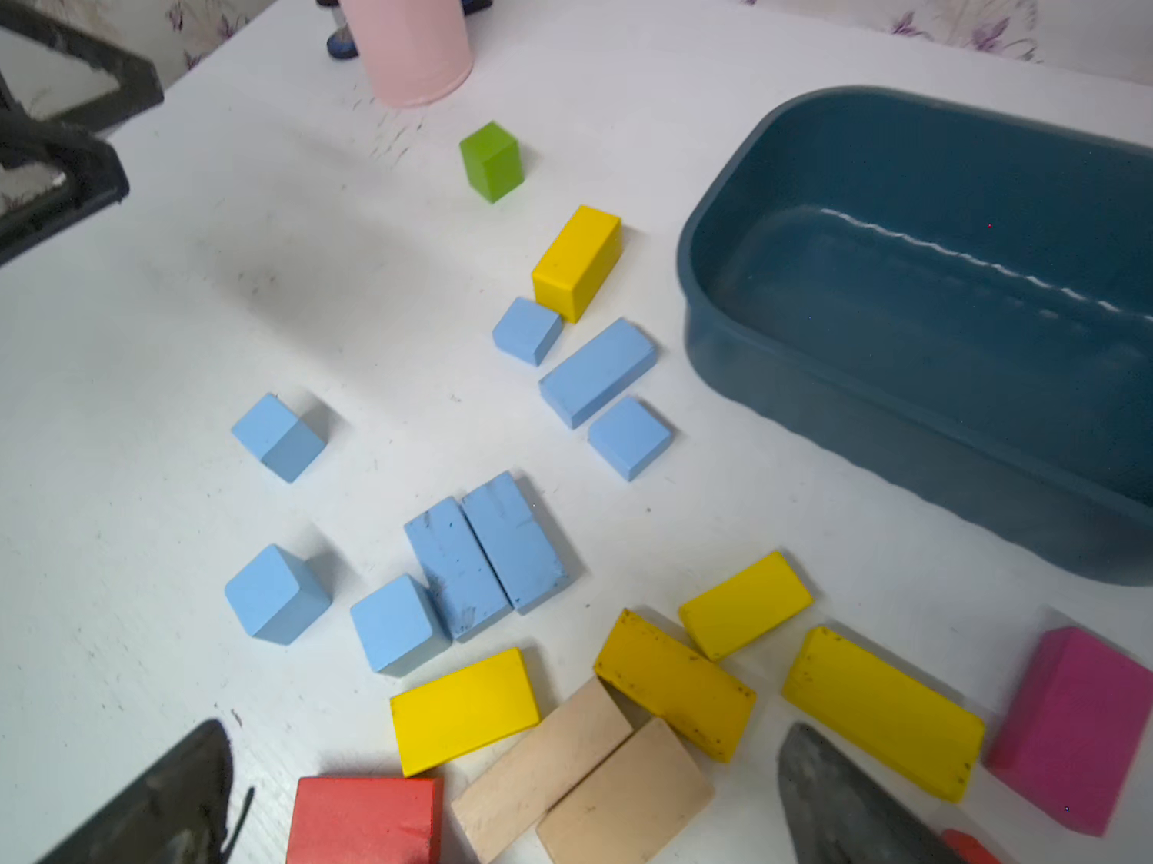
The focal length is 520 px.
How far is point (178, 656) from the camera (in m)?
0.27
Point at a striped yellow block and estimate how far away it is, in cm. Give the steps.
Pixel: (891, 716)
Endpoints: (865, 750), (908, 676)
Span in the image = sqrt((908 - 865)**2 + (750 - 676)**2) = 86 px
Actual span ~ 3.1 cm
Depth = focal length * actual span / span in the image = 520 * 3.1 / 86 = 18.7 cm
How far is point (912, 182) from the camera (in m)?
0.28
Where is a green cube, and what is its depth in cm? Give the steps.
Pixel: (491, 148)
Endpoints: (468, 177), (518, 146)
Span in the image = sqrt((518 - 468)**2 + (177 - 146)**2) = 59 px
Actual span ~ 3.9 cm
Depth = focal length * actual span / span in the image = 520 * 3.9 / 59 = 34.4 cm
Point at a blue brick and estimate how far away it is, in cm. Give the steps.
Pixel: (608, 363)
Endpoints: (553, 407), (644, 335)
Span in the image = sqrt((644 - 553)**2 + (407 - 335)**2) = 116 px
Actual span ~ 6.3 cm
Depth = focal length * actual span / span in the image = 520 * 6.3 / 116 = 28.2 cm
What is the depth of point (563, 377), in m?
0.28
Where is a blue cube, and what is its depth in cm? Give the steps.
Pixel: (270, 430)
Endpoints: (259, 458), (298, 417)
Span in the image = sqrt((298 - 259)**2 + (458 - 417)**2) = 57 px
Actual span ~ 2.9 cm
Depth = focal length * actual span / span in the image = 520 * 2.9 / 57 = 26.5 cm
